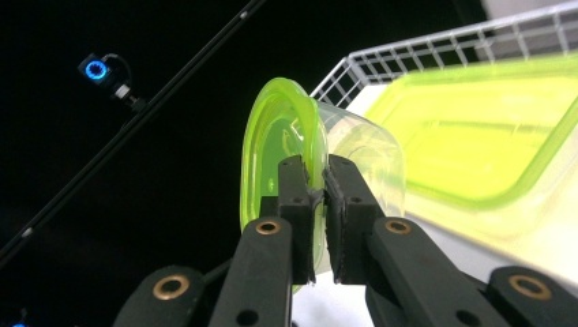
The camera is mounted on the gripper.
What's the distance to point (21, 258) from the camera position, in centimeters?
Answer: 103 cm
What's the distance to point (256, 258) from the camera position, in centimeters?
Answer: 6 cm
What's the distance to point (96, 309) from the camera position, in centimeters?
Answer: 118 cm
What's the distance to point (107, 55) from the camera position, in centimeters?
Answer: 101 cm
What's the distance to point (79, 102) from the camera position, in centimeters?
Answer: 101 cm
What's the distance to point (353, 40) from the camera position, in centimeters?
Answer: 135 cm
